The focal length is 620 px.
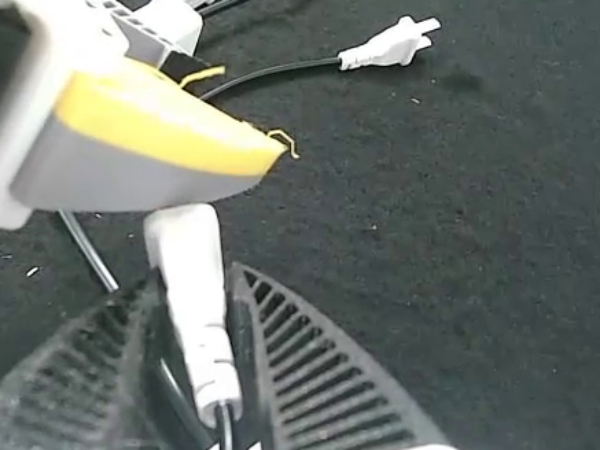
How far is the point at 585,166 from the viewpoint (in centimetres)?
30.3

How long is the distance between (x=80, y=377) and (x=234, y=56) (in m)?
0.21

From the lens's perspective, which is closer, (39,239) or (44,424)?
(44,424)

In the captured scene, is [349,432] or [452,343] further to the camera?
[452,343]

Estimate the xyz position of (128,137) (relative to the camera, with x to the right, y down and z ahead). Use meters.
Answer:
(-0.026, -0.013, 0.093)

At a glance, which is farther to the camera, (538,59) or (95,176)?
(538,59)

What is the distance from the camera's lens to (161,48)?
0.15 metres

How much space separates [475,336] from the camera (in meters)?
0.24

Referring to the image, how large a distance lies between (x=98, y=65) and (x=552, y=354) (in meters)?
0.21

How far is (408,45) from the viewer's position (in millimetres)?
303

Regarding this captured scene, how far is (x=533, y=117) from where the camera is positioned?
31.2 centimetres

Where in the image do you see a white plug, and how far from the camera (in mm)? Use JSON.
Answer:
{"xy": [187, 261], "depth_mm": 117}

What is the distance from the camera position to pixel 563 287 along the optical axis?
26.0 cm

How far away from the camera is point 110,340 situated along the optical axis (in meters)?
0.10

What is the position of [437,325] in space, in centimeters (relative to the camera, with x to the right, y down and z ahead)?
(4.9, 3.6, 23.4)

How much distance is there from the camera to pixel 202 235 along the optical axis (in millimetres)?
119

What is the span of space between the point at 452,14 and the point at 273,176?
0.16m

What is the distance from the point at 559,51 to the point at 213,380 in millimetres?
306
